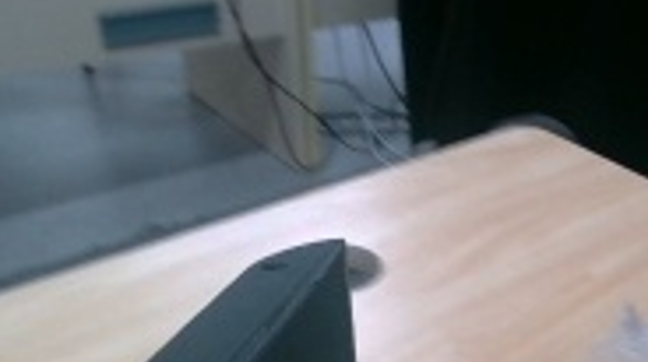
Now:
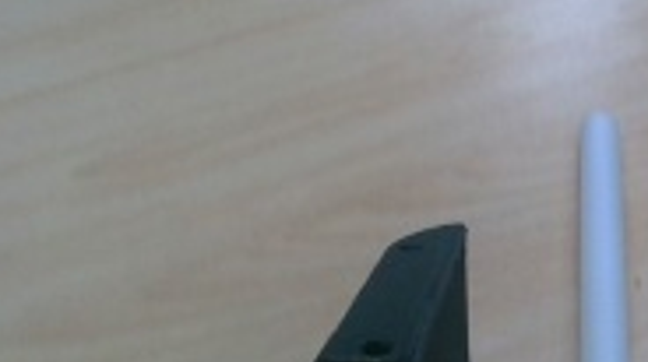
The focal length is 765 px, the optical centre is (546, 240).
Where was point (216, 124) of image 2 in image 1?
out of view
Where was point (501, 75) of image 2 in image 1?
out of view
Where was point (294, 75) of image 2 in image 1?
out of view
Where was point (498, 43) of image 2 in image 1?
out of view
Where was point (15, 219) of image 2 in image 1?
out of view
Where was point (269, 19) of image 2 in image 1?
out of view
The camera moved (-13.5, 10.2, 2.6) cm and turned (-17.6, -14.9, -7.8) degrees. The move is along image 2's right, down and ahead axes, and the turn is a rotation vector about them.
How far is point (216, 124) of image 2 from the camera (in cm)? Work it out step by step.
Match in image 1: out of view, so can't triangulate
Depth by eye: about 24.4 cm
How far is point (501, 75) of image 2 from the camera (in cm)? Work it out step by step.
Match in image 1: out of view, so can't triangulate
Depth by eye: about 26.5 cm
